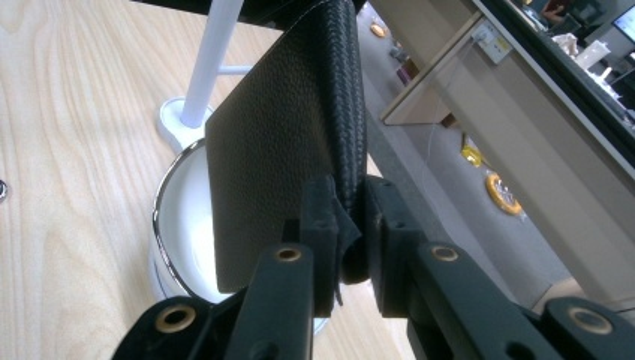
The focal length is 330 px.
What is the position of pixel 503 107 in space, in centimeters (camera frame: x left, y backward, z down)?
(-72.9, -126.3, -28.4)

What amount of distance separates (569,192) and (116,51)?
1354mm

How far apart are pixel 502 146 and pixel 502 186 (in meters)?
0.756

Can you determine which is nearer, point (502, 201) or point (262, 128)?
point (262, 128)

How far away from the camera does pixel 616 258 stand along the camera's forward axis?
104.6 centimetres

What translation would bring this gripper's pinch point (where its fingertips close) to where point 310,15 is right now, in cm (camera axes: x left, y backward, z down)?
(1.1, -0.5, -6.6)

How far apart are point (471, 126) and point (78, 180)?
4.649 feet

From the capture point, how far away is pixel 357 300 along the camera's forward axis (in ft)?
1.018

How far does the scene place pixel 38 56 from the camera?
286mm

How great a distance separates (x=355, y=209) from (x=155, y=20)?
0.405 m

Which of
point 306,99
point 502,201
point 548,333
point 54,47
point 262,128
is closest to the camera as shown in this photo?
point 548,333

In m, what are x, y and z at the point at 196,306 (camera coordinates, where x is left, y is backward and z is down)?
(0.022, -0.058, 0.023)

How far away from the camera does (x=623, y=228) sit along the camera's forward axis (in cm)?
102.5

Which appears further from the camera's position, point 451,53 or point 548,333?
point 451,53

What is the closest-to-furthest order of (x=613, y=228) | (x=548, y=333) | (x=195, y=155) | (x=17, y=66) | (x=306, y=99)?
1. (x=548, y=333)
2. (x=306, y=99)
3. (x=195, y=155)
4. (x=17, y=66)
5. (x=613, y=228)

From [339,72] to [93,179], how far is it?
0.236 metres

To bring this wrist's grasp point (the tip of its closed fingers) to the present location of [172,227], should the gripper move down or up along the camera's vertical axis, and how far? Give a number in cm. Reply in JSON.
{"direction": "down", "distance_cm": 2.4}

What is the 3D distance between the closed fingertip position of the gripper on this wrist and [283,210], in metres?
0.023

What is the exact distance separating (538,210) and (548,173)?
14.4 cm

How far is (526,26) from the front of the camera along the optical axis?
0.858 m

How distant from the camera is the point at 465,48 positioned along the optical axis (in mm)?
1361

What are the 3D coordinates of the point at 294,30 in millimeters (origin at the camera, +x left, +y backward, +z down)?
(9, -126, -58)

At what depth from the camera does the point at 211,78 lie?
273 mm

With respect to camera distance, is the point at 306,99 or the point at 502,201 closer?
the point at 306,99

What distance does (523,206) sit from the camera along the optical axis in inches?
48.75

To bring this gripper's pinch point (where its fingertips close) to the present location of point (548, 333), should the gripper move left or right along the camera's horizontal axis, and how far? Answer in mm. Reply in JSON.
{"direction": "right", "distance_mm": 30}

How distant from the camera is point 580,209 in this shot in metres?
1.102
